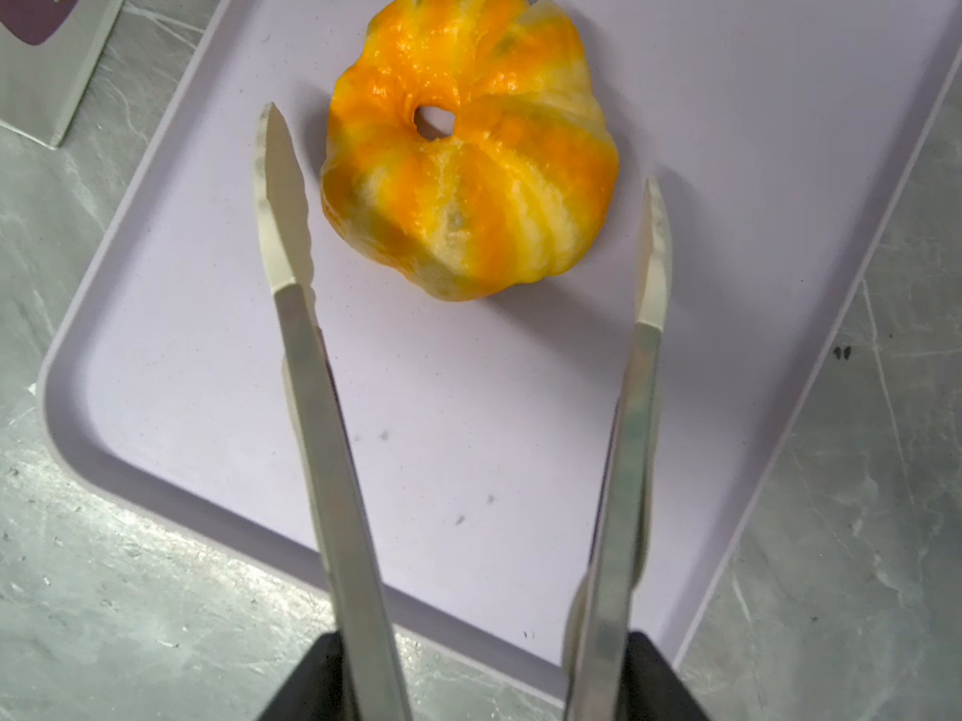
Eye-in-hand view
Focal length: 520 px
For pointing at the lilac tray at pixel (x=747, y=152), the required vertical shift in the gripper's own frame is up.
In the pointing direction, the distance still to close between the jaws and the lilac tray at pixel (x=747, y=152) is 179 mm.
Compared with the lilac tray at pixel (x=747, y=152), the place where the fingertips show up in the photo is lower.
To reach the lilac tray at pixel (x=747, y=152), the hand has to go right.
